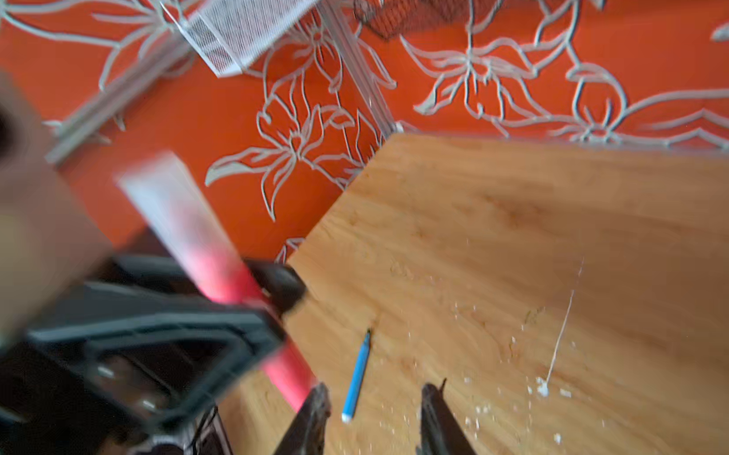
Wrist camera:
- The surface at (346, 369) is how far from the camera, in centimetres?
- 46.6 centimetres
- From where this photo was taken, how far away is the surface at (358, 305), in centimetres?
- 53.1 centimetres
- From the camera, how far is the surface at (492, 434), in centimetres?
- 32.5 centimetres
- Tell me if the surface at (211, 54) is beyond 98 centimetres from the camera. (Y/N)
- N
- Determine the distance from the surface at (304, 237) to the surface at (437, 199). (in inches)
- 14.9 inches
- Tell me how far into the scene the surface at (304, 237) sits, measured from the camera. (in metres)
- 0.801 metres
